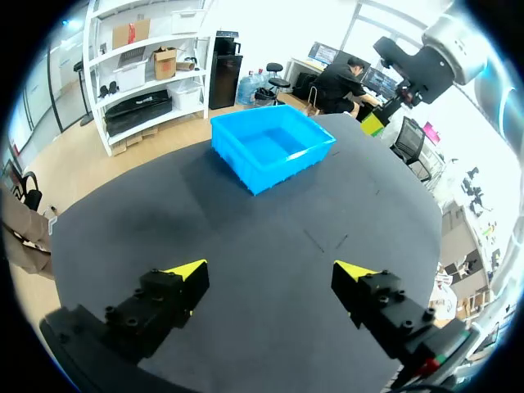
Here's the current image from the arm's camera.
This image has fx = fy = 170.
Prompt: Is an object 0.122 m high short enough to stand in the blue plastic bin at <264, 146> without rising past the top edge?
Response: no

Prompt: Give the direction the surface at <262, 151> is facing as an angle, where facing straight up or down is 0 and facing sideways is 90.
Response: approximately 2°

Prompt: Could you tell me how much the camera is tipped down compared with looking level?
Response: approximately 52°

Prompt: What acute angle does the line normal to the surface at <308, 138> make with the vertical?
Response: approximately 88°

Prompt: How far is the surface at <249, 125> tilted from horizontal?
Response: approximately 85°

